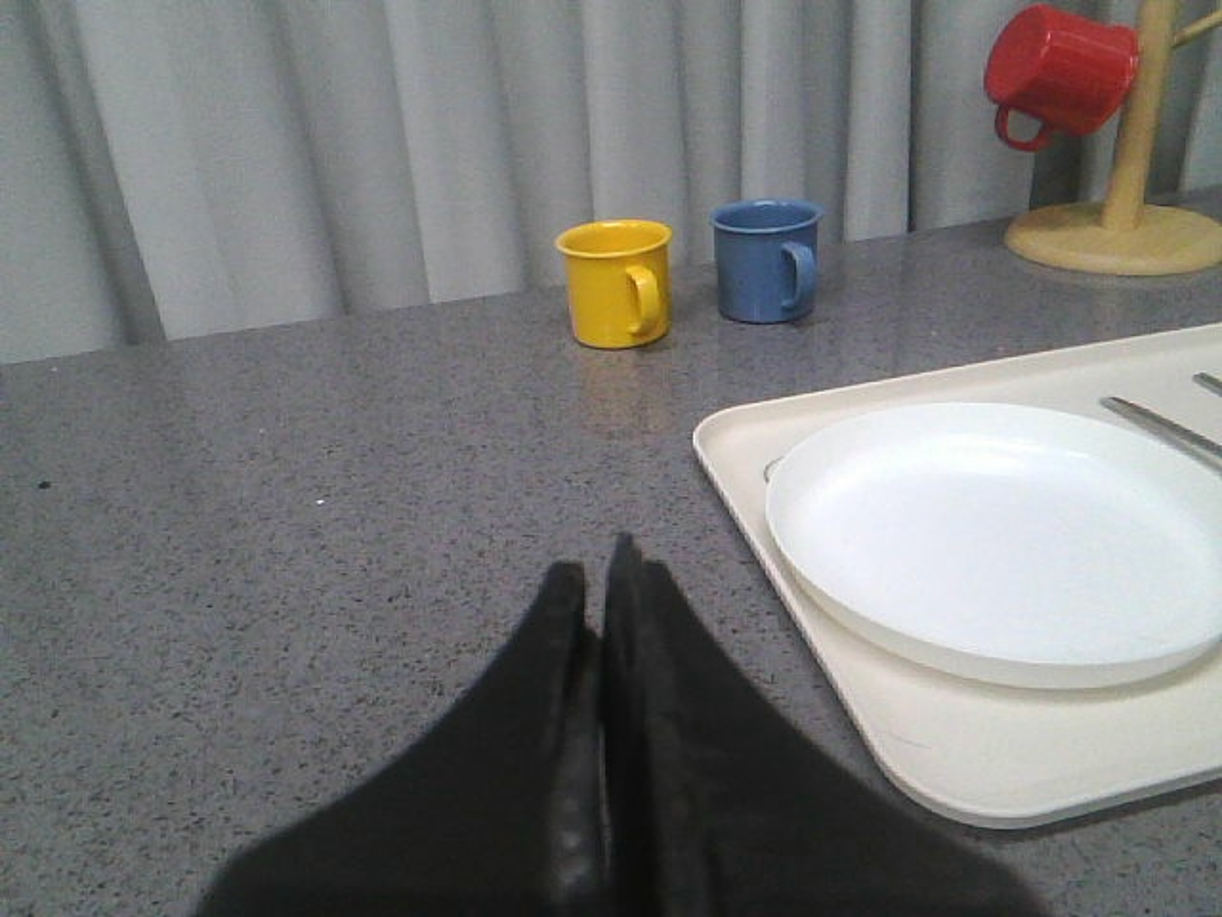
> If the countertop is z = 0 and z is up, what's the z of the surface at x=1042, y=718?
approximately 0 cm
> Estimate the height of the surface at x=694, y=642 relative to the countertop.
approximately 18 cm
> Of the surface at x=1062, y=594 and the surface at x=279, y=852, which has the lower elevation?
the surface at x=1062, y=594
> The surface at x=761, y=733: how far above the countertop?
approximately 18 cm
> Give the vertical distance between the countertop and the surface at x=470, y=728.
approximately 18 cm
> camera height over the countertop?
approximately 24 cm
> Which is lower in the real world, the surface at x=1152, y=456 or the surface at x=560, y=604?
the surface at x=1152, y=456
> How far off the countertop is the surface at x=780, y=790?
approximately 18 cm
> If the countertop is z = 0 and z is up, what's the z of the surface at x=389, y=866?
approximately 19 cm
